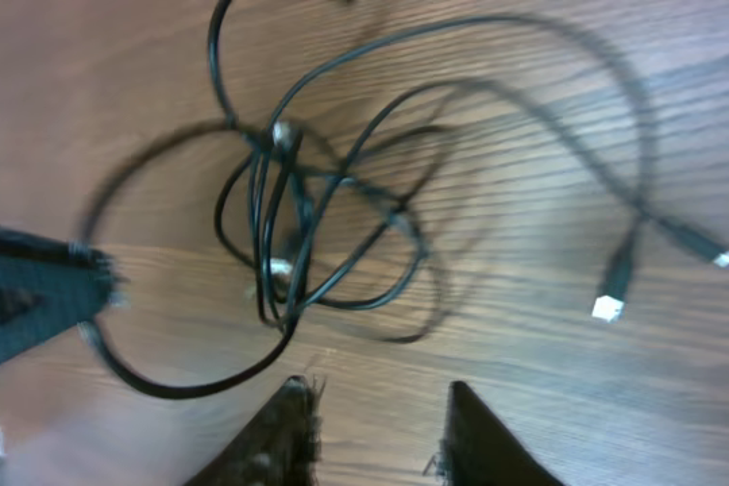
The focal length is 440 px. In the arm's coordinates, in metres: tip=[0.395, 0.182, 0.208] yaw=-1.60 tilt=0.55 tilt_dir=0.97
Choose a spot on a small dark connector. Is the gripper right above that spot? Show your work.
Small dark connector: at (689, 236)
Going straight down, the gripper lands at: (539, 254)
Error right in the image ≈ 0.081 m
Error up in the image ≈ 0.017 m
Image right, in the arm's axes = (cos(yaw), sin(yaw)) = (cos(-1.60), sin(-1.60)) = (-0.029, -1.000)
Image up, in the arm's axes = (-sin(yaw), cos(yaw)) = (1.000, -0.029)
Move = error right * image right + error up * image up = 0.081 * (-0.029, -1.000) + 0.017 * (1.000, -0.029) = (0.015, -0.081) m
Goal = tip + move = (0.395, 0.182) + (0.015, -0.081) = (0.410, 0.101) m
Distance to move = sqrt(0.015^2 + (-0.081)^2) = 0.082 m
Lined up (within 0.02 m)? 0.082 >= 0.02, so no
